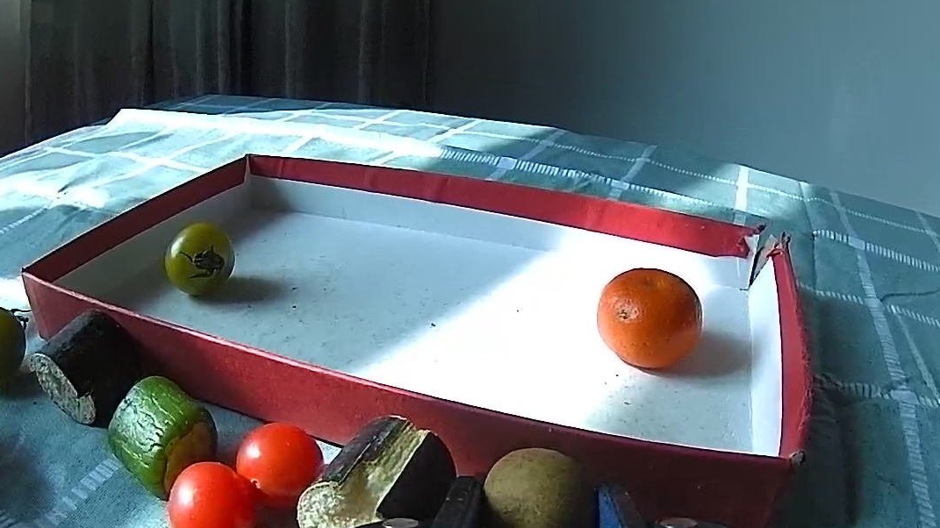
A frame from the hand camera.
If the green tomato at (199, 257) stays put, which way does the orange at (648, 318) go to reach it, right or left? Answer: left
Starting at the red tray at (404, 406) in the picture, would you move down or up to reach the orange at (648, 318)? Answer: up
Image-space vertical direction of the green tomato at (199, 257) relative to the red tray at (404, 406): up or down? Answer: up
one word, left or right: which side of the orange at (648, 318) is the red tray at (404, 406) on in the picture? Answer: left
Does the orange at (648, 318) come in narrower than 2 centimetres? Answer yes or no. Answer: no
